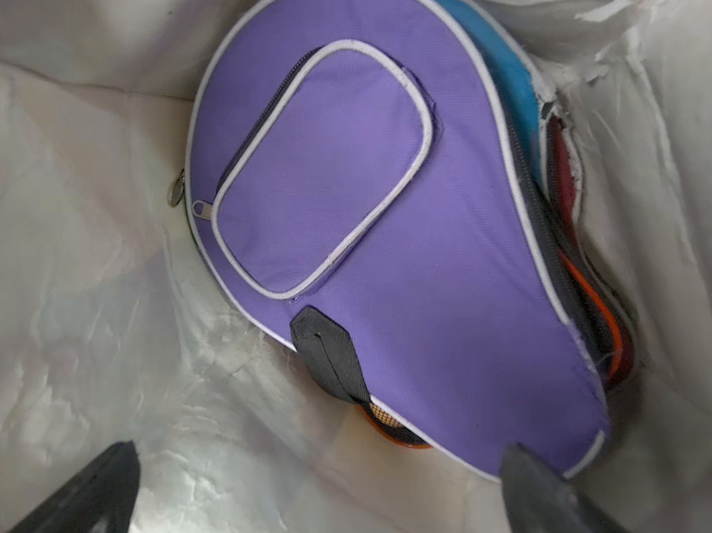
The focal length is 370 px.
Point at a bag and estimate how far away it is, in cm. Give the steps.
Location: (384, 168)
Edges: (227, 35), (603, 387)
Apparent size = sqrt((603 - 227)^2 + (387 - 35)^2) = 515 px
True size: about 24.8 cm
Depth = focal length * true size / apparent size = 370 * 24.8 / 515 = 17.8 cm
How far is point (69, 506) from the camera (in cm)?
6.7
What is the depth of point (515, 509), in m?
0.091
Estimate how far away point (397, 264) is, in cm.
18.8
